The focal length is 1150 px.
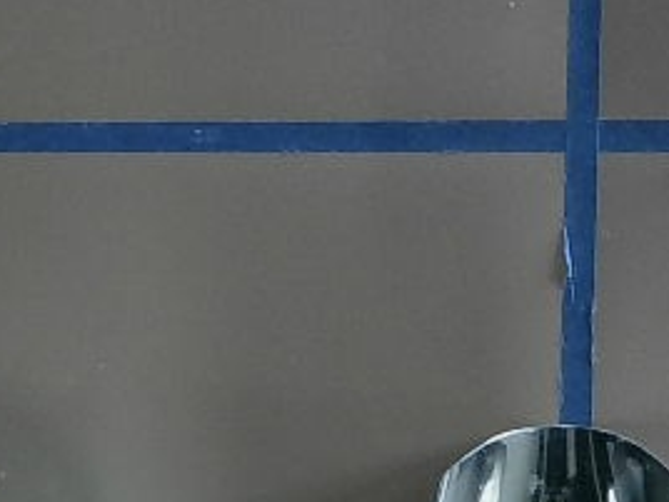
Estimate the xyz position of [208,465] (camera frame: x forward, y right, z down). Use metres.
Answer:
(0.374, -0.040, 0.068)

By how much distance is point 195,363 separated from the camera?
37.7cm

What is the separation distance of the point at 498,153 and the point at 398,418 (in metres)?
0.088

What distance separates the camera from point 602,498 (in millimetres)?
330

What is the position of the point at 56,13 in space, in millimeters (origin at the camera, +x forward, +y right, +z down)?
(397, -90, -78)

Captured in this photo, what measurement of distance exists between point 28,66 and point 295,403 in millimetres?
142

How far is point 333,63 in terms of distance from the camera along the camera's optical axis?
373 millimetres

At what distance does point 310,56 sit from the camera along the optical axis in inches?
14.75

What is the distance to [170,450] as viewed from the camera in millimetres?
377

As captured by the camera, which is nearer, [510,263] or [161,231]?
[510,263]

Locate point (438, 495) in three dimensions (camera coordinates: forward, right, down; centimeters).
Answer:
(35.4, 3.2, 7.6)

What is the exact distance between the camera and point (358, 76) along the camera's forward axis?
1.215 feet

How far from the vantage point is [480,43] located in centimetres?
36.1

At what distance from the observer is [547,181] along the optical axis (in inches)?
13.89

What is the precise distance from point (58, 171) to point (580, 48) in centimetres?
17.4

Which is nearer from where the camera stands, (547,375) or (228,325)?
(547,375)

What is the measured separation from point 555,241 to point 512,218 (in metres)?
0.015

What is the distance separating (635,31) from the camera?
0.349m

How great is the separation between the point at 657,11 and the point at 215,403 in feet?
0.608

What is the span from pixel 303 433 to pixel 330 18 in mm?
132
